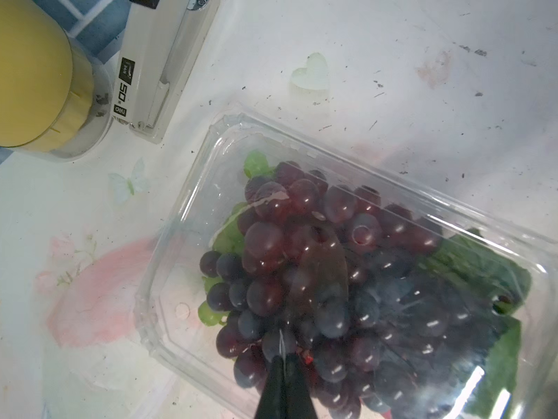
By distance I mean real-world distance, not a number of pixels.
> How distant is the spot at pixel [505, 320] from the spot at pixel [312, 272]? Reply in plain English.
A string stretched from the spot at pixel [312, 272] to the spot at pixel [505, 320] would measure 90 mm.
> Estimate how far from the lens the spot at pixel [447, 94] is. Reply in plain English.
The camera is separated from the spot at pixel [447, 94] by 194 mm.
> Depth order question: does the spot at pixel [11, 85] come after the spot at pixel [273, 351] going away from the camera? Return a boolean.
true
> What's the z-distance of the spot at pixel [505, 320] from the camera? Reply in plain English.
In camera coordinates, the spot at pixel [505, 320] has a depth of 101 mm.
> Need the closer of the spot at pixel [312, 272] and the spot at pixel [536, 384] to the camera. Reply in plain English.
Between the spot at pixel [536, 384] and the spot at pixel [312, 272], the nearer to the camera turns out to be the spot at pixel [312, 272].
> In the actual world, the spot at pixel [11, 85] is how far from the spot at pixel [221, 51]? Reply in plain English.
In the real scene, the spot at pixel [11, 85] and the spot at pixel [221, 51] are separated by 150 mm, point to point.
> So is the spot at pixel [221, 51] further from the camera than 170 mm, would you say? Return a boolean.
true
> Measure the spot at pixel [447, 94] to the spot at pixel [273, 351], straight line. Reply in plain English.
Between the spot at pixel [447, 94] and the spot at pixel [273, 351], the distance is 223 mm.
